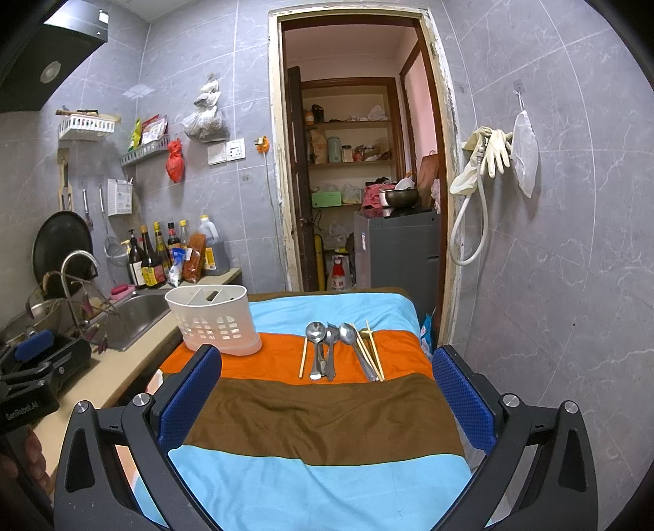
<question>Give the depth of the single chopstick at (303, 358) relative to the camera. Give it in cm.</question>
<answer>The camera is 45.0 centimeters from the single chopstick at (303, 358).</answer>
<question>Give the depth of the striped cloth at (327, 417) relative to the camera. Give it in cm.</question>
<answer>The camera is 30.5 centimeters from the striped cloth at (327, 417).</answer>
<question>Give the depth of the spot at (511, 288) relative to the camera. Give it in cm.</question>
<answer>The camera is 74.0 centimeters from the spot at (511, 288).</answer>
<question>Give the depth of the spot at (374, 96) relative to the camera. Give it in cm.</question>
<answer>The camera is 193.5 centimeters from the spot at (374, 96).</answer>
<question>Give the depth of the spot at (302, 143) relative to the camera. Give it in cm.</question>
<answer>The camera is 164.9 centimeters from the spot at (302, 143).</answer>
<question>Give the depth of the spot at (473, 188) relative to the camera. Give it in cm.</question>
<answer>The camera is 79.4 centimeters from the spot at (473, 188).</answer>
